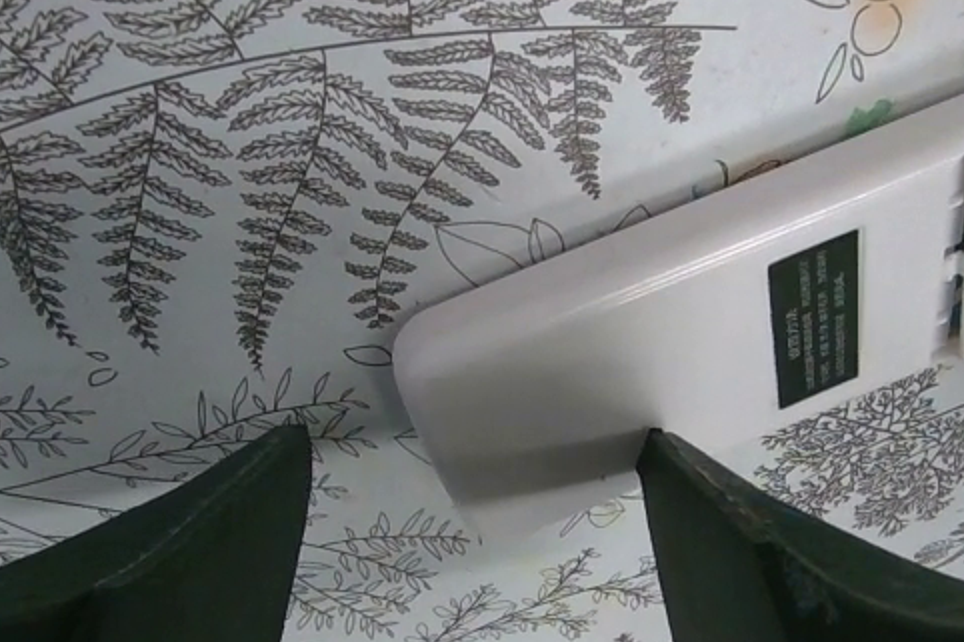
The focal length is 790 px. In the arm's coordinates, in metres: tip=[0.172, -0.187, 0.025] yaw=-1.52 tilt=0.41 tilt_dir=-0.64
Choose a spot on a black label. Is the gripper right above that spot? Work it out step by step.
Black label: at (815, 281)
Going straight down, the gripper lands at: (475, 447)
Offset right in the picture: about 0.059 m
Offset up in the picture: about 0.033 m
Picture right, in the arm's axes = (cos(yaw), sin(yaw)) = (cos(-1.52), sin(-1.52)) = (0.051, -0.999)
Picture up, in the arm's axes = (-sin(yaw), cos(yaw)) = (0.999, 0.051)
Move = offset right * picture right + offset up * picture up = 0.059 * (0.051, -0.999) + 0.033 * (0.999, 0.051) = (0.036, -0.057) m
Target = tip + move = (0.172, -0.187) + (0.036, -0.057) = (0.208, -0.244) m
Length of the move = sqrt(0.036^2 + (-0.057)^2) = 0.067 m
Lined up (within 0.02 m)? 0.067 >= 0.02, so no
